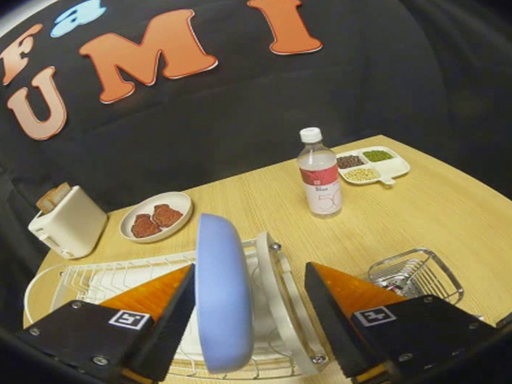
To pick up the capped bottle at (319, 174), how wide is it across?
around 0.059 metres
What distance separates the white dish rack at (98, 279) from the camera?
around 0.373 metres
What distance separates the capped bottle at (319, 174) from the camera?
around 0.333 metres
